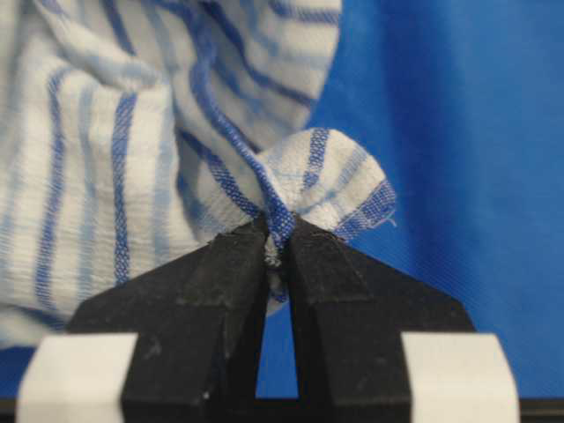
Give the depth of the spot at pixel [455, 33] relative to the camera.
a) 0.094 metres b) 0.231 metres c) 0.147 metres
b) 0.231 metres
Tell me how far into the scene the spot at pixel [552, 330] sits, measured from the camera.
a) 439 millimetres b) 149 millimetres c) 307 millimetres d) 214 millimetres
d) 214 millimetres
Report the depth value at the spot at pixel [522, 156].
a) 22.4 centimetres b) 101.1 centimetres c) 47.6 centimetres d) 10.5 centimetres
a) 22.4 centimetres
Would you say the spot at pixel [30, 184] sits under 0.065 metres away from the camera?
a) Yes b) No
b) No
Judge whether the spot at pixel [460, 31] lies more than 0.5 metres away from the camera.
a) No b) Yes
a) No
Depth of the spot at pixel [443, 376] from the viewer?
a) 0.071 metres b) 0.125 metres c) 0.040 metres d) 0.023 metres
a) 0.071 metres
